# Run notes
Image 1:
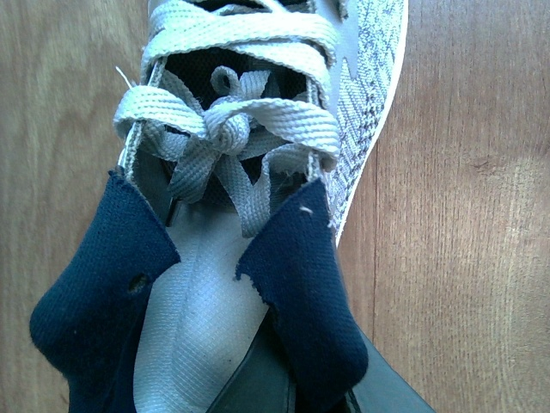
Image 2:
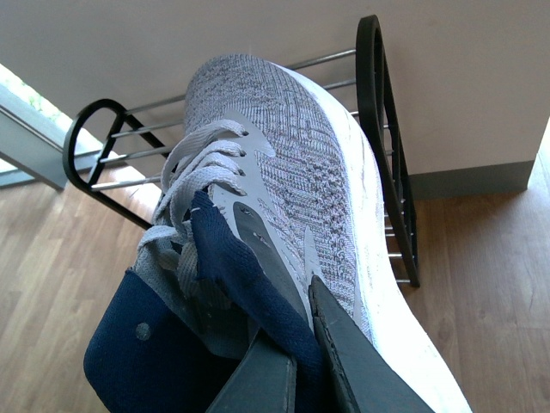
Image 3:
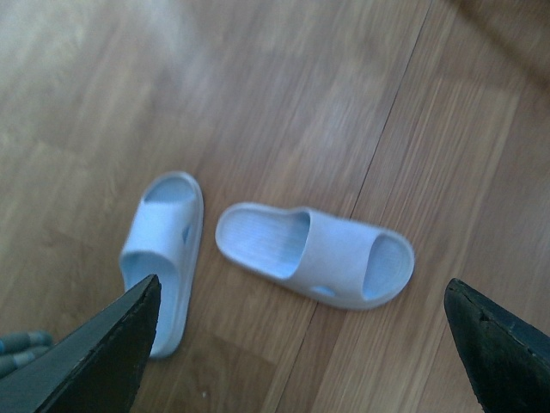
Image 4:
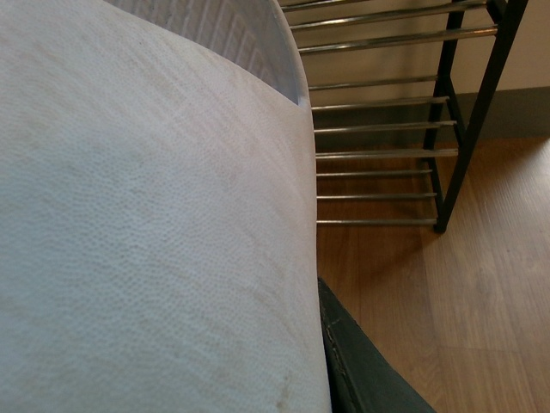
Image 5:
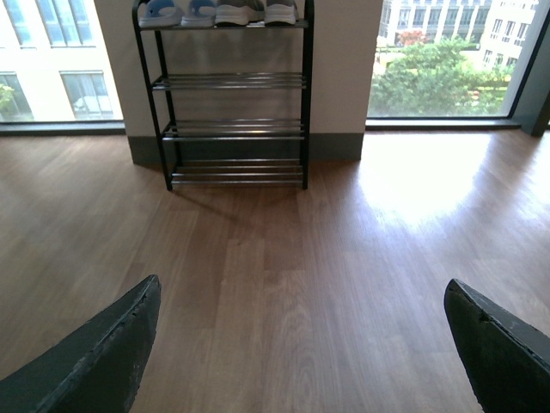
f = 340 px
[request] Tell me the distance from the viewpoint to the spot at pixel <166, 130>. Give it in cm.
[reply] about 124.1cm
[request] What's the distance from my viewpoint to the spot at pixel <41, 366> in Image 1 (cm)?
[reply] about 18.7cm
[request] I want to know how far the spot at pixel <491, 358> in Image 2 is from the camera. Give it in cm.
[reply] about 65.4cm
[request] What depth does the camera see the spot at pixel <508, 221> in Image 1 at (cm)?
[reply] about 16.0cm
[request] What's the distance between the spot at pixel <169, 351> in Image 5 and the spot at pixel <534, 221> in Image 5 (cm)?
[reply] about 106.3cm
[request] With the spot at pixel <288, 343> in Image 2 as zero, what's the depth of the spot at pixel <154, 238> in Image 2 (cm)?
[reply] about 3.7cm
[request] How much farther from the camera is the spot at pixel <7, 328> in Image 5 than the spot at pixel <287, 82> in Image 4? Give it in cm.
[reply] 62.1cm
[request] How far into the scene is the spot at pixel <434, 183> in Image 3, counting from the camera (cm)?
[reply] about 43.4cm
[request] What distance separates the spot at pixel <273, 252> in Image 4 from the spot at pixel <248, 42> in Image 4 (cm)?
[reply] about 6.3cm
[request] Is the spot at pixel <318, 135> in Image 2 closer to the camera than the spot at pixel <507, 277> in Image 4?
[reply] yes
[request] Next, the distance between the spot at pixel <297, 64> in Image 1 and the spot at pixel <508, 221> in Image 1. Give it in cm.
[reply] about 14.0cm
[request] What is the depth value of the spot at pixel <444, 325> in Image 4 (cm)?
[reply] about 51.2cm
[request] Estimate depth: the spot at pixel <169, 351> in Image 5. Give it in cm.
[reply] about 67.5cm
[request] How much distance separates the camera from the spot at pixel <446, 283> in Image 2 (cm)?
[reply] about 75.4cm
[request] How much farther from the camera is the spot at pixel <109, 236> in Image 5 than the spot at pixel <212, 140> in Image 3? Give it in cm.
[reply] 42.7cm
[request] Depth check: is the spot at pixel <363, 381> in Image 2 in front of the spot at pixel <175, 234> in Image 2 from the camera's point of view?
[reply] yes
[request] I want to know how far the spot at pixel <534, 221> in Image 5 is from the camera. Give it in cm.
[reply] about 100.8cm
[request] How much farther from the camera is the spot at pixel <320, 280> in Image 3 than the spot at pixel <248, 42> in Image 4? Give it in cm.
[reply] 30.2cm
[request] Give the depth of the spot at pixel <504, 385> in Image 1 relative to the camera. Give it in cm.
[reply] about 17.1cm
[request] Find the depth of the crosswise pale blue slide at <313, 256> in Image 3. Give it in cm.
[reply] about 39.3cm
